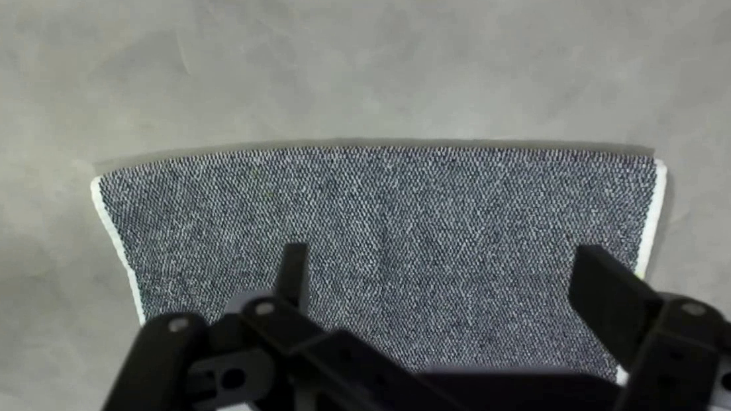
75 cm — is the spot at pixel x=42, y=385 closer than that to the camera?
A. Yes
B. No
A
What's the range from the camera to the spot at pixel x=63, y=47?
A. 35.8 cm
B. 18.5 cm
A
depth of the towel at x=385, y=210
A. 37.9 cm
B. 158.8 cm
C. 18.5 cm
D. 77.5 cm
A
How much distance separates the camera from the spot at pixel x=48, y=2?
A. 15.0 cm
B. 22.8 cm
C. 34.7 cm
C
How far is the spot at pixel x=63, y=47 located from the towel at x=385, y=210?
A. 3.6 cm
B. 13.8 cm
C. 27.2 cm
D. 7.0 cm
C
